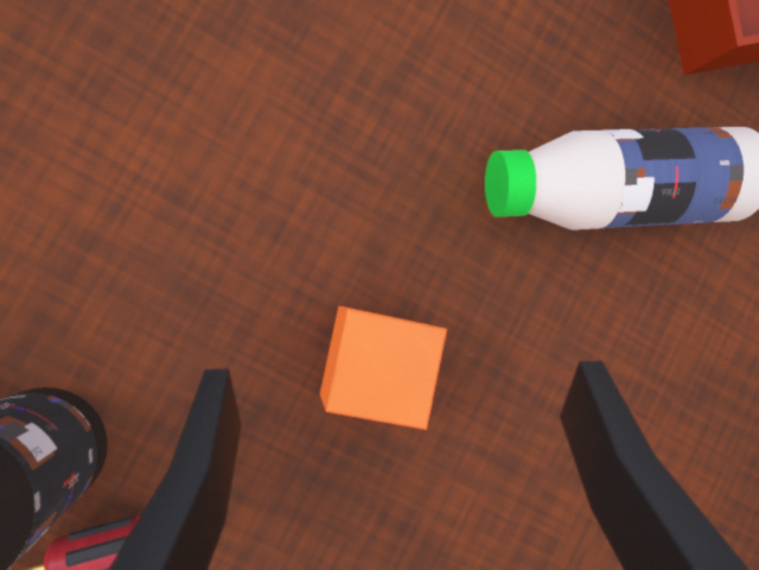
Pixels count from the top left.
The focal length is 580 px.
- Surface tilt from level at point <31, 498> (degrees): 89 degrees
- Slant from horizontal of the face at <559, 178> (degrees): 23 degrees
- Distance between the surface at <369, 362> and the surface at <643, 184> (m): 0.144 m
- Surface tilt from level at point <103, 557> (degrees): 8 degrees
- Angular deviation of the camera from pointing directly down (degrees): 9 degrees
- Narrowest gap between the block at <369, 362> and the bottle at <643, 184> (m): 0.058 m
